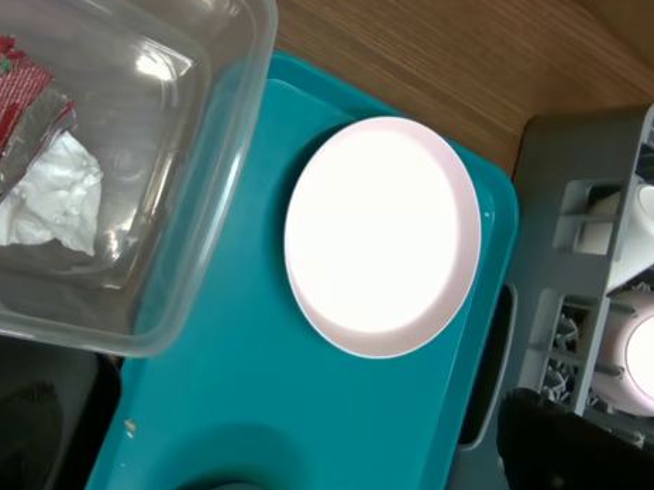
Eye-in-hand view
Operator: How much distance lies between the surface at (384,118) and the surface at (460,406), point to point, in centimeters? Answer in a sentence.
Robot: Going straight from the surface at (384,118) to the surface at (460,406) covers 26.5 cm.
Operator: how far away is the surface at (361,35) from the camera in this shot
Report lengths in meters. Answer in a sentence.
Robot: The camera sees the surface at (361,35) at a depth of 0.363 m.
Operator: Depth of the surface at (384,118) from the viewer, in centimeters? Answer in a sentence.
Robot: The z-distance from the camera to the surface at (384,118) is 35.3 cm.
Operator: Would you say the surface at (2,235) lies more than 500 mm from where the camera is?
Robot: no
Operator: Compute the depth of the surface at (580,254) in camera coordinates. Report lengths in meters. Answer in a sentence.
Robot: Measured from the camera, the surface at (580,254) is 0.389 m away.
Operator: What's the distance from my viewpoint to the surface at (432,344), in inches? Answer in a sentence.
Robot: From where the picture was taken, the surface at (432,344) is about 16.5 in away.
